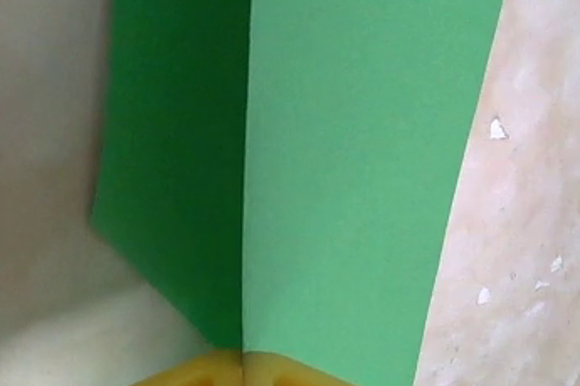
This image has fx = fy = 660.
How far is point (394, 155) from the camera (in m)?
0.14
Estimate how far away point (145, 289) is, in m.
0.11
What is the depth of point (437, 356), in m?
0.19
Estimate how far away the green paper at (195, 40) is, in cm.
9.2
